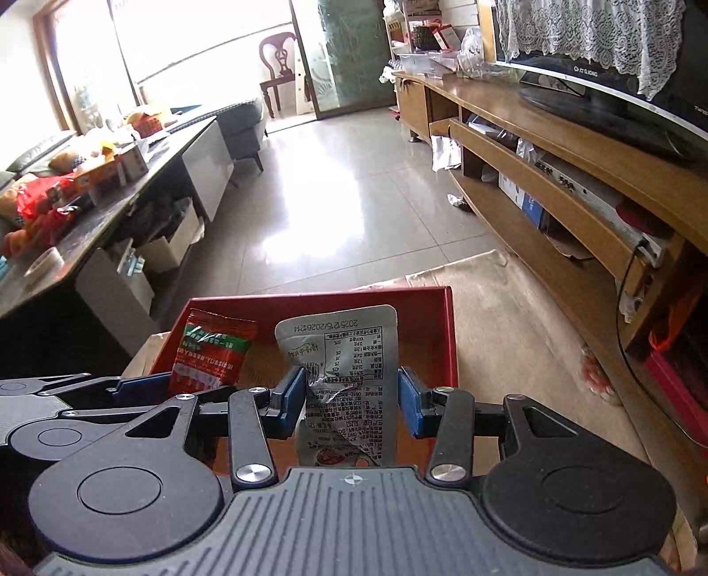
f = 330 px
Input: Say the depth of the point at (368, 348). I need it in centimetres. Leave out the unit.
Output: 14.0
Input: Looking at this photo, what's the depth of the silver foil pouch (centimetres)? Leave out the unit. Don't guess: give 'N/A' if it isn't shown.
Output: 14.1
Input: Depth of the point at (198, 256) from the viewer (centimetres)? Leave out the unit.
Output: 108.9
